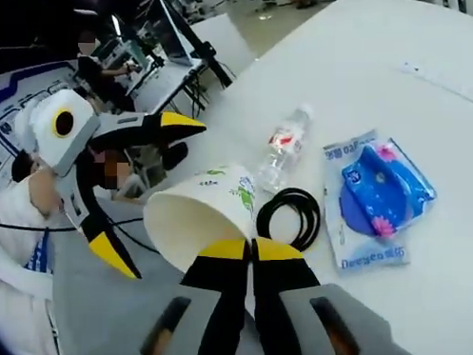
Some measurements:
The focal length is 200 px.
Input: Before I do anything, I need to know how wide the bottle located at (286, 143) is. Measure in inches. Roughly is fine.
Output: 2 inches.
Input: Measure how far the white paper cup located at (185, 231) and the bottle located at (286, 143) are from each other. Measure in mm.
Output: 250 millimeters.
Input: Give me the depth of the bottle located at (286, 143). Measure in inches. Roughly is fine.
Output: 13 inches.
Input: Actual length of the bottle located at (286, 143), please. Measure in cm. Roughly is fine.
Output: 18 centimeters.
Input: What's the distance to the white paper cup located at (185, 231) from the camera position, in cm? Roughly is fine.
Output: 12 centimeters.
